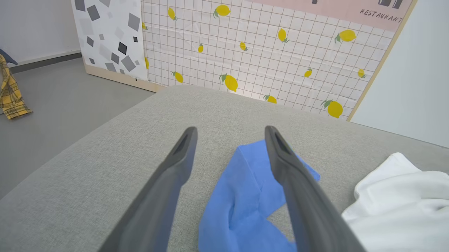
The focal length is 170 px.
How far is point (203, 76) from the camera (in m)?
1.027
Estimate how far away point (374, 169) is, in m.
0.286
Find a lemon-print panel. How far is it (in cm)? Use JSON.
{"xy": [262, 52], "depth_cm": 87.9}
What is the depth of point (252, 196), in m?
0.201
